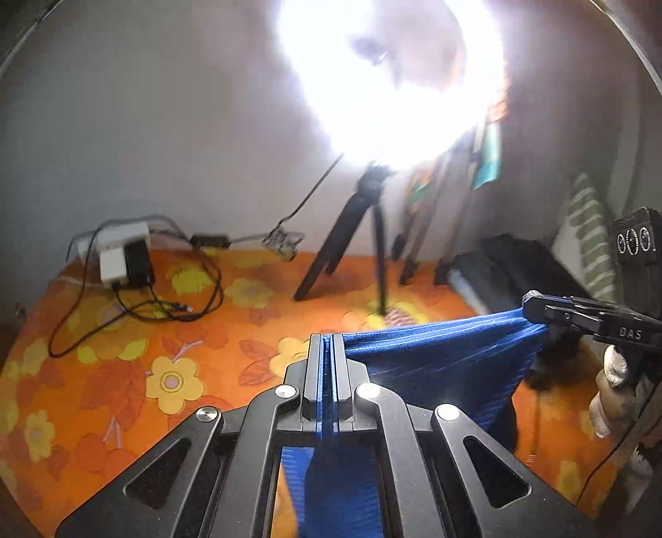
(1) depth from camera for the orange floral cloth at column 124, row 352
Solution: 21.4cm.
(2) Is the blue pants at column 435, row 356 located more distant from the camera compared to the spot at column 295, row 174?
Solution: No.
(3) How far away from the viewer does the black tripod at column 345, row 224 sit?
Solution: 29.6cm.
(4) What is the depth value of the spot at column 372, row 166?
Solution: 26.3cm.
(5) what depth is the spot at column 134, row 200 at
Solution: 31.9cm.
